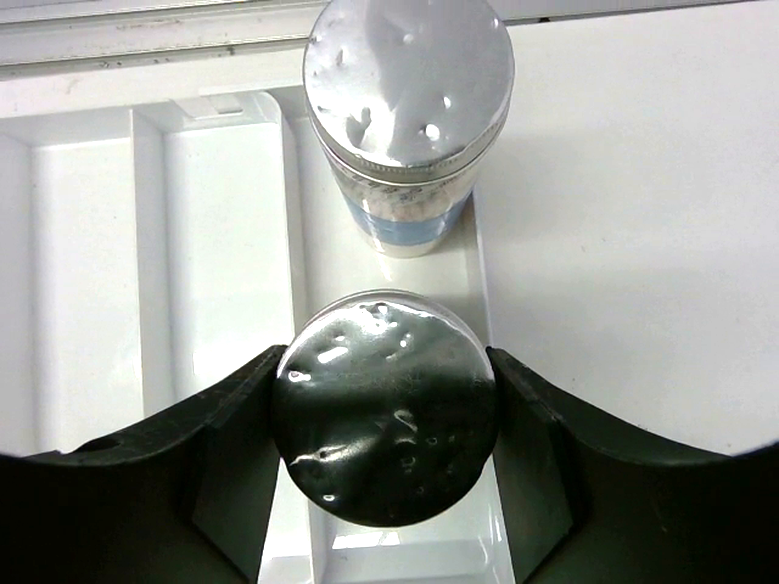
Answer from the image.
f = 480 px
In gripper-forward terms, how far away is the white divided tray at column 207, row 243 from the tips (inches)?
4.6 in

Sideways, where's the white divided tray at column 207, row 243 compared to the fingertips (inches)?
left 4.0 in

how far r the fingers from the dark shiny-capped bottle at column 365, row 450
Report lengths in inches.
1.6 in

